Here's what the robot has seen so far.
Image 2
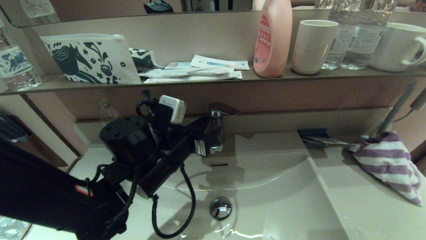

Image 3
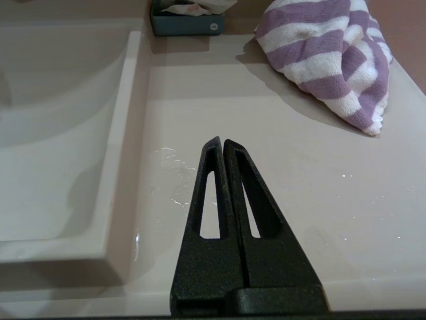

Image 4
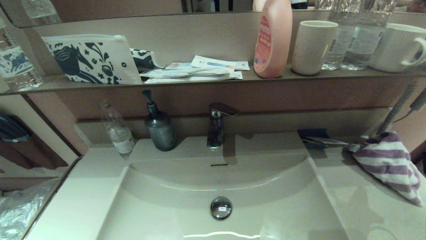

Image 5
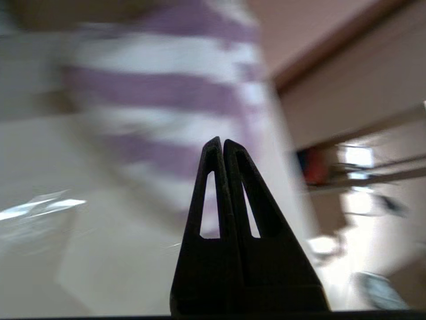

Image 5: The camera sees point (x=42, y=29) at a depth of 25.8 centimeters.
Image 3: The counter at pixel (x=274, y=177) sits 29.8 centimeters from the camera.
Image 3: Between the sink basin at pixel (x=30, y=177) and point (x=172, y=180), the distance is 17.8 centimeters.
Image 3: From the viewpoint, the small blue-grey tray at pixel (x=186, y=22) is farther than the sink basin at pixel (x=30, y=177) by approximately 9.5 centimeters.
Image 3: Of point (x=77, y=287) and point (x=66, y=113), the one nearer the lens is point (x=77, y=287).
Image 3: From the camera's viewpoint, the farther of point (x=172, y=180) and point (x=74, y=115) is point (x=74, y=115).
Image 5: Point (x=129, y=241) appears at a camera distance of 24.9 centimeters.
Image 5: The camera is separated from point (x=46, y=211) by 23.2 centimeters.
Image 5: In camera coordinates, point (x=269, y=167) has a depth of 31.4 centimeters.
